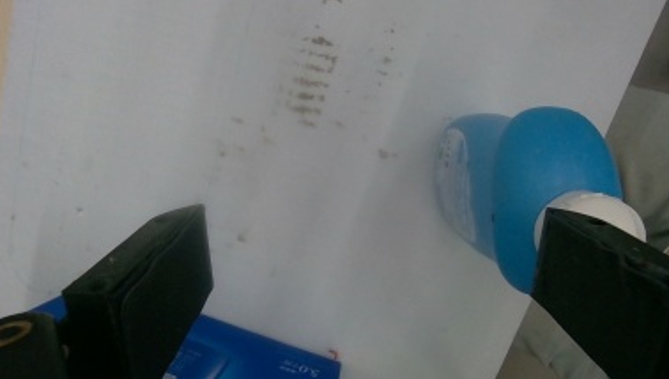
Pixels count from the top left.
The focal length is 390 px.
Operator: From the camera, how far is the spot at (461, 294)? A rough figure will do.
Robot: 33 cm from the camera.
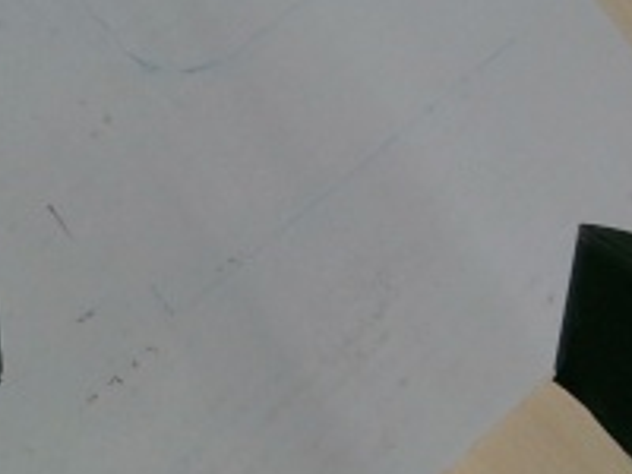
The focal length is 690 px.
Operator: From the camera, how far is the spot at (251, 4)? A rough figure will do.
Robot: 29 cm from the camera.
